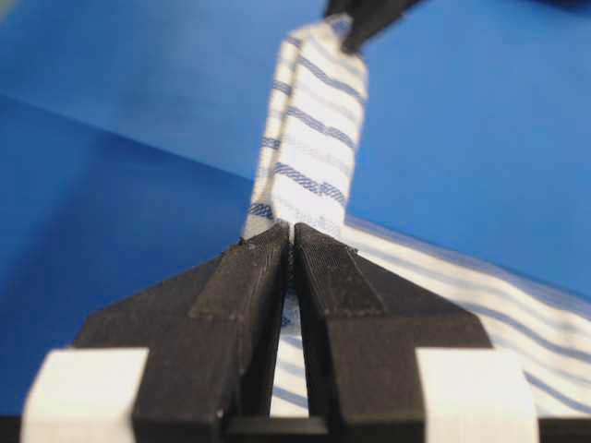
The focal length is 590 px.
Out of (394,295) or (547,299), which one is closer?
(394,295)

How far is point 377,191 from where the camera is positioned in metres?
0.357

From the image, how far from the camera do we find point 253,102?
1.270 ft

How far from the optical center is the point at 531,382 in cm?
29.3

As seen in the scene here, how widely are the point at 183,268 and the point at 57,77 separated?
0.165 meters

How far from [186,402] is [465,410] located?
3.2 centimetres

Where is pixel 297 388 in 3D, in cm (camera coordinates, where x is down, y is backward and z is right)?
(8.2, -28.4, 0.6)

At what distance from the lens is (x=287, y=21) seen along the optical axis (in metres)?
0.435

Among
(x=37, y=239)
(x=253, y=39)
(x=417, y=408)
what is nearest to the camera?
(x=417, y=408)

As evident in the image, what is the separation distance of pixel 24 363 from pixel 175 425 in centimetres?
24.4

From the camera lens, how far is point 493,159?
381 millimetres

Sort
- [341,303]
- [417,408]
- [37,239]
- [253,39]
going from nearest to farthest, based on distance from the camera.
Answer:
[417,408]
[341,303]
[37,239]
[253,39]

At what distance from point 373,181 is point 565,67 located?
195 mm

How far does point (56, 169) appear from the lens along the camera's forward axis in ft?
1.124

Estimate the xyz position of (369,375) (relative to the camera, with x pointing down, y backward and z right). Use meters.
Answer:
(0.020, -0.075, 0.011)

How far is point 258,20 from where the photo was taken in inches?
16.99

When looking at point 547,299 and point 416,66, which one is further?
point 416,66

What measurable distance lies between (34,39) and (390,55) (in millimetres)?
249

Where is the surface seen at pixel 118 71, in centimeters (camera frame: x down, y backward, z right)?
(-9.8, -38.9, -11.1)

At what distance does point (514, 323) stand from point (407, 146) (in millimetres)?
132

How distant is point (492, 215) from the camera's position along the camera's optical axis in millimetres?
356

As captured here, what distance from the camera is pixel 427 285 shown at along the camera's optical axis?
0.319 m
